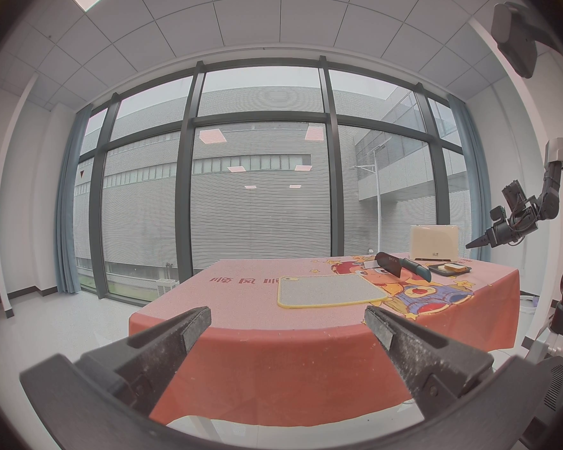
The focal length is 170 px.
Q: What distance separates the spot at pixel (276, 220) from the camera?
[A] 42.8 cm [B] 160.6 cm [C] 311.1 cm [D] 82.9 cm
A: B
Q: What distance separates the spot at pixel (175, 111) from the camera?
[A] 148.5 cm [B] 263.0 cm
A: A
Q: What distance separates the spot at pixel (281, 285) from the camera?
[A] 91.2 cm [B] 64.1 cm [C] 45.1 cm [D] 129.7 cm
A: C
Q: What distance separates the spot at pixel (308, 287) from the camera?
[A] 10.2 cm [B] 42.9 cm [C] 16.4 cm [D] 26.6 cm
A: B
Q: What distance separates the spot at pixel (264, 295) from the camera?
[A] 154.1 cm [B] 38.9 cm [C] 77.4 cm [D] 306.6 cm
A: B
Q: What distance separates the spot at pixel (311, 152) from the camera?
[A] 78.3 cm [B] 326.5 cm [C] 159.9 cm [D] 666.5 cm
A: C
